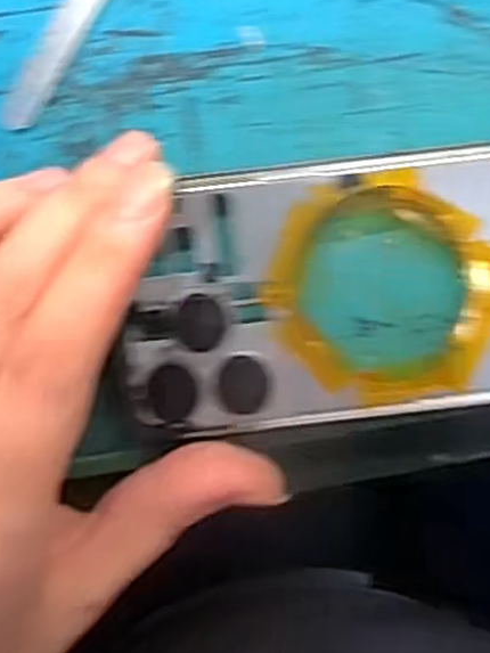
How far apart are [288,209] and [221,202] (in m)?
0.018

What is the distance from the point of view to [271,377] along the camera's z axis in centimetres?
22.3

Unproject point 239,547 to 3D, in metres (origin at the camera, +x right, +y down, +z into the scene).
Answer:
(-0.004, 0.126, 0.507)

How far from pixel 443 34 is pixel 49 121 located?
113 mm

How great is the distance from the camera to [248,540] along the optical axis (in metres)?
0.509

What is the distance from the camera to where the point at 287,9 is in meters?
0.210

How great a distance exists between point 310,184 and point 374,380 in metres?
0.056

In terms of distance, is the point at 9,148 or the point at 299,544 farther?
the point at 299,544

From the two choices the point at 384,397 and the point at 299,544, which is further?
the point at 299,544

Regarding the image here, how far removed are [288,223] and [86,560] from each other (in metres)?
0.098

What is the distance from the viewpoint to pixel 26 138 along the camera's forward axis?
0.215 m

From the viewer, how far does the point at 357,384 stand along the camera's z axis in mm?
226

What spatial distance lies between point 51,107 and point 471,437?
0.152 metres

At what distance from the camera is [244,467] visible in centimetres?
21.1

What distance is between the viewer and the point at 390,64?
0.214 metres

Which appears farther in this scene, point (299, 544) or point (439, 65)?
point (299, 544)

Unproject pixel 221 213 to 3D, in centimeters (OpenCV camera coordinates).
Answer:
(-0.6, -3.1, 21.5)

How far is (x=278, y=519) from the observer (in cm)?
51.1

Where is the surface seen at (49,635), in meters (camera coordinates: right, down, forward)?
(-0.048, 0.073, 0.211)

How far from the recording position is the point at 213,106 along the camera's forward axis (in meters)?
0.216

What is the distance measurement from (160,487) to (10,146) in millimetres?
99
